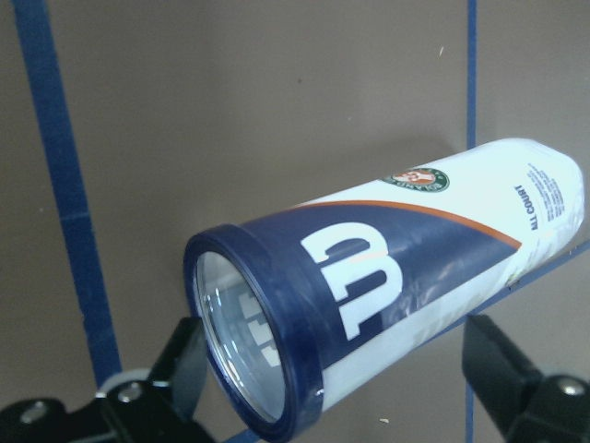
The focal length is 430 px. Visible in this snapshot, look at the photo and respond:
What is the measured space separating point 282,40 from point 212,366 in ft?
0.472

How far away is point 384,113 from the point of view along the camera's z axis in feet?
0.783

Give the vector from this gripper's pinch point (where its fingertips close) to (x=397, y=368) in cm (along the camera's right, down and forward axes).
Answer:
(4.9, 5.6, 11.6)

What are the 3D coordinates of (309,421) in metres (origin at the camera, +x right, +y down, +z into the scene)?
(0.002, 0.062, 0.134)

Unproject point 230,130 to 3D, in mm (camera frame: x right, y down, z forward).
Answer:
(-31, -38, 186)

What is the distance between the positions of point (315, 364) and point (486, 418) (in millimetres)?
297

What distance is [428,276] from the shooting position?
0.154m

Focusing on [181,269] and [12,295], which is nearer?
[12,295]

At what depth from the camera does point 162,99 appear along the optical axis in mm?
167

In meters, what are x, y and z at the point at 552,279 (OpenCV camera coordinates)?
(0.229, 0.054, 0.393)

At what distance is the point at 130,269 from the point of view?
169 mm

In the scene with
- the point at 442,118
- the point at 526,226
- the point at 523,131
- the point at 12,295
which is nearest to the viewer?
the point at 12,295

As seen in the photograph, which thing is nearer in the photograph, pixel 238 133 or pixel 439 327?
pixel 439 327

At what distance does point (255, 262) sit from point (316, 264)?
0.063 ft

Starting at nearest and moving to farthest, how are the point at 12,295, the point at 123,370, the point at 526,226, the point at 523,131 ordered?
the point at 12,295, the point at 123,370, the point at 526,226, the point at 523,131

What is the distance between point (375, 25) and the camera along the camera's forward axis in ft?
0.743

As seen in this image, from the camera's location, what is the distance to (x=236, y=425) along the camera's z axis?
208 millimetres

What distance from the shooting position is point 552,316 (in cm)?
40.4

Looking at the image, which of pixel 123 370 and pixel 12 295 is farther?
pixel 123 370

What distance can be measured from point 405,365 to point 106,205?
0.685 feet

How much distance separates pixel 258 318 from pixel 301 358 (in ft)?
0.164

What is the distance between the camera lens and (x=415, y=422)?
29.5cm

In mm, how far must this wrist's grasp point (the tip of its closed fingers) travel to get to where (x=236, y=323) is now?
39

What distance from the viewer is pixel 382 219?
0.156m

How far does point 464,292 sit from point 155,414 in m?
0.122

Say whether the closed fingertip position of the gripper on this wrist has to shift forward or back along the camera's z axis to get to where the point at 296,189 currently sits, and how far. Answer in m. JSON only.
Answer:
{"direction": "forward", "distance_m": 0.051}

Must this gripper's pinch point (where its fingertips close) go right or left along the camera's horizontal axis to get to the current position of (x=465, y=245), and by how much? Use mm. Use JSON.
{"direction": "right", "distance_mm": 51}
